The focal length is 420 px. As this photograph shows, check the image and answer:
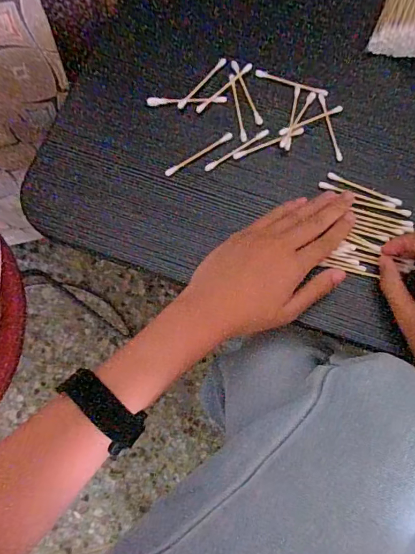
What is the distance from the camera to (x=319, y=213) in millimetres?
345

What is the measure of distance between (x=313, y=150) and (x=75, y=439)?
307mm

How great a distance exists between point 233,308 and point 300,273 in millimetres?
59

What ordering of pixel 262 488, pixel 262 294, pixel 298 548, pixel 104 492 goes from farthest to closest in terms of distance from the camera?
pixel 104 492 > pixel 262 294 > pixel 262 488 > pixel 298 548

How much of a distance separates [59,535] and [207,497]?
587 mm

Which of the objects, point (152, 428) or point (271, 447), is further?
point (152, 428)

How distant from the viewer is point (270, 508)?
24.9 centimetres

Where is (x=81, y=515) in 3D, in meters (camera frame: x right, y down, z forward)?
(-0.224, 0.430, 0.736)

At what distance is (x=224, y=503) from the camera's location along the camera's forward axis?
27.4 centimetres

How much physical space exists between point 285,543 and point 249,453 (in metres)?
0.06

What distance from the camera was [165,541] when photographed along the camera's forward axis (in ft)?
0.94

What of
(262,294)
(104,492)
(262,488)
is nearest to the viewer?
(262,488)

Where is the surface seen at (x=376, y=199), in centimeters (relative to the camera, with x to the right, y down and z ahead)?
(15.0, -6.7, 36.4)

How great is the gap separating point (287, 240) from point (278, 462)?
167 millimetres

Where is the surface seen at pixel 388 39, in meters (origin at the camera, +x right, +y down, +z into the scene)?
(0.170, -0.217, 0.398)

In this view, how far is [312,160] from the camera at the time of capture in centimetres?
38.2

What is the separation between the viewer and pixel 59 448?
0.920 feet

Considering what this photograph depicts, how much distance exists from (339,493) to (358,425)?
42mm

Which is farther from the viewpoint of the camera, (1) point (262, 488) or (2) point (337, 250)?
(2) point (337, 250)

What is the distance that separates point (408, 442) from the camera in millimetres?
229

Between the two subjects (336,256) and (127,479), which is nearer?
(336,256)

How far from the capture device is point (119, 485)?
750mm

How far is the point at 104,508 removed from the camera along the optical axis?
29.28 inches
